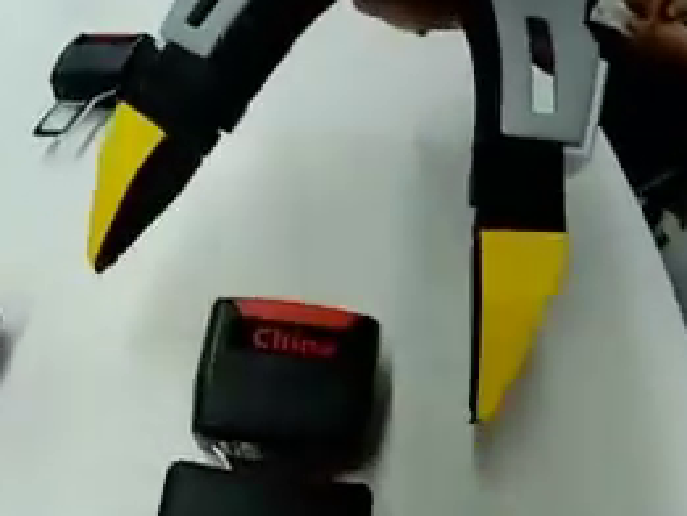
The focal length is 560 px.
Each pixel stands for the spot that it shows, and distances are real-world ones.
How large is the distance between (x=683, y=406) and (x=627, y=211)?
11.2 cm

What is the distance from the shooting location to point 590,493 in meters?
0.156

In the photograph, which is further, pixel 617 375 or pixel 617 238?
pixel 617 238

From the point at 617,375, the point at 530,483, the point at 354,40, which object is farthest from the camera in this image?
the point at 354,40

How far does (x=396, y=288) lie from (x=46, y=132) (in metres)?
0.186

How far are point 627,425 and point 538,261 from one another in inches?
3.61

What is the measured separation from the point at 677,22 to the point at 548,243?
34.94 inches

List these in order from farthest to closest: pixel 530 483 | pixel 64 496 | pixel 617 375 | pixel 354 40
pixel 354 40 → pixel 617 375 → pixel 530 483 → pixel 64 496

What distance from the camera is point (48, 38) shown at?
332mm

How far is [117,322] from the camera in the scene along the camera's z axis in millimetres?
179

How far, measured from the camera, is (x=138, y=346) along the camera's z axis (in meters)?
0.173

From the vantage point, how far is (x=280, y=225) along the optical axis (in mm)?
219

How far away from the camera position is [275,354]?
145mm

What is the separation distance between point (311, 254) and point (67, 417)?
105mm

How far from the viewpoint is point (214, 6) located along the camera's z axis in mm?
148

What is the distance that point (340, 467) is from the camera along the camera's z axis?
150 millimetres

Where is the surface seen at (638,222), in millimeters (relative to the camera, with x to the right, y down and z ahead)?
(149, -23, 257)

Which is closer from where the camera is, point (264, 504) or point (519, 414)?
point (264, 504)

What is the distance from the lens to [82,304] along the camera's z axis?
0.182m

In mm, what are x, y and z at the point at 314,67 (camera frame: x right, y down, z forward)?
(-15, -112, 314)

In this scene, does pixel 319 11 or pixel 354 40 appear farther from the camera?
pixel 354 40

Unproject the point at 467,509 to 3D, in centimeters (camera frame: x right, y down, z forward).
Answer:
(3.7, 7.2, 14.9)

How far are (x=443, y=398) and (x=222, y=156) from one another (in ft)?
0.475
